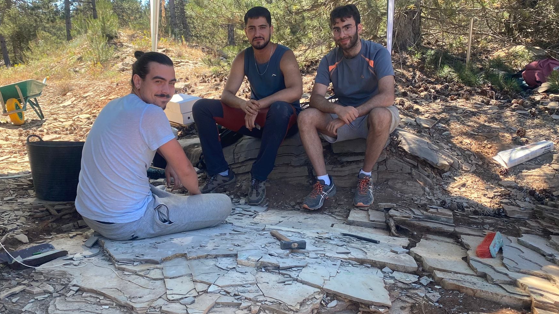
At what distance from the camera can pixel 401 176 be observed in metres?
3.93

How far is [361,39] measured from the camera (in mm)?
3777

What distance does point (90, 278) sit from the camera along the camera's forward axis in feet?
7.72

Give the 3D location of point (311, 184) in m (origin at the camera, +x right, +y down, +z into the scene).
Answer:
(0.30, 0.26, 4.03)

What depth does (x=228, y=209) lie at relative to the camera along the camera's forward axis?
3.11m

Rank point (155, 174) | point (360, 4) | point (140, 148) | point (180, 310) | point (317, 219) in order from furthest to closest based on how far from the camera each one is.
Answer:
point (360, 4)
point (155, 174)
point (317, 219)
point (140, 148)
point (180, 310)

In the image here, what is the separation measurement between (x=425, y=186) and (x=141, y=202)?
247 cm

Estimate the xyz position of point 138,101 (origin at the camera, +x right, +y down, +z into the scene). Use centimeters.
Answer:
(-86, -34, 259)

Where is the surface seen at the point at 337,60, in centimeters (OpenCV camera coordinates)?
(52, -86, 382)

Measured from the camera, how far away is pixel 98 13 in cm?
1239

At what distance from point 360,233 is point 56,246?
2108mm

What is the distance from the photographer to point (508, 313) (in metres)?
2.24

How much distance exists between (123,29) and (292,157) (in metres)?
13.0

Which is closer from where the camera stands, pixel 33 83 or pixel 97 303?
pixel 97 303

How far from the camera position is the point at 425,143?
421 centimetres

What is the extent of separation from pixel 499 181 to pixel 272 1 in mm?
3806

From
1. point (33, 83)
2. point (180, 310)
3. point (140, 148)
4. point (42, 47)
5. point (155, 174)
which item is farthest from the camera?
point (42, 47)

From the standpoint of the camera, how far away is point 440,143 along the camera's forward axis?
446cm

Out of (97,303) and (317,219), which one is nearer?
(97,303)

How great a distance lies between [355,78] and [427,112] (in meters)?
1.76

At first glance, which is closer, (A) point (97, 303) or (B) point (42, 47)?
(A) point (97, 303)

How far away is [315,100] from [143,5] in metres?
21.6

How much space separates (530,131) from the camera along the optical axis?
4659mm
